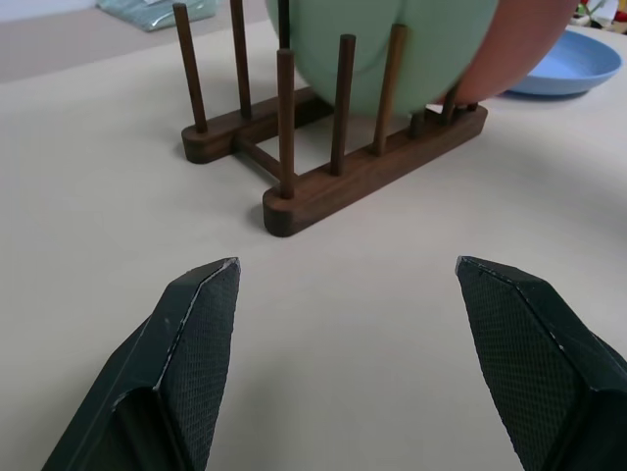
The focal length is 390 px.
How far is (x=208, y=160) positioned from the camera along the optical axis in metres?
0.260

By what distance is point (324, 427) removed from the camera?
5.18 inches

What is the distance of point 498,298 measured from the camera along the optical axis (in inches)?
3.23

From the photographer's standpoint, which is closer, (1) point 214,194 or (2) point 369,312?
(2) point 369,312

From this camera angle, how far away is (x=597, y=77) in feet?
1.153

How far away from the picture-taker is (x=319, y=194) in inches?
8.43

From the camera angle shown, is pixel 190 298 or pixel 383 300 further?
pixel 383 300

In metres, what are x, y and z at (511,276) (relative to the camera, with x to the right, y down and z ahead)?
(0.041, 0.008, 0.081)

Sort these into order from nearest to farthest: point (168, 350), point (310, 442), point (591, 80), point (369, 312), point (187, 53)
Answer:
point (168, 350) → point (310, 442) → point (369, 312) → point (187, 53) → point (591, 80)

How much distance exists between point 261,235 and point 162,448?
155 mm

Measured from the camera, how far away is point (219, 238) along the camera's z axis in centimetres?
20.8

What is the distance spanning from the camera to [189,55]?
0.223 m

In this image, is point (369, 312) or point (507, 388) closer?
point (507, 388)

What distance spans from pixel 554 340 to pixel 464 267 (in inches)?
1.49

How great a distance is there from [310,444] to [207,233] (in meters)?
0.123

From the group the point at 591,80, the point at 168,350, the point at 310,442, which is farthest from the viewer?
the point at 591,80

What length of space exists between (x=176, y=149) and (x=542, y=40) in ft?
0.804

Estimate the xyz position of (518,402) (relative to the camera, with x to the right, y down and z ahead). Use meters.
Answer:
(0.040, 0.032, 0.075)

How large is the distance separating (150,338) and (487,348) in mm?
72

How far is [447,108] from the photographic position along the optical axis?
0.276 metres

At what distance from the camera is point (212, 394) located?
0.077 m

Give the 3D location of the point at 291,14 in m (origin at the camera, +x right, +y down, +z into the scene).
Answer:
(-0.015, -0.149, 0.256)

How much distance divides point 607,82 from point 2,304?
1.772ft
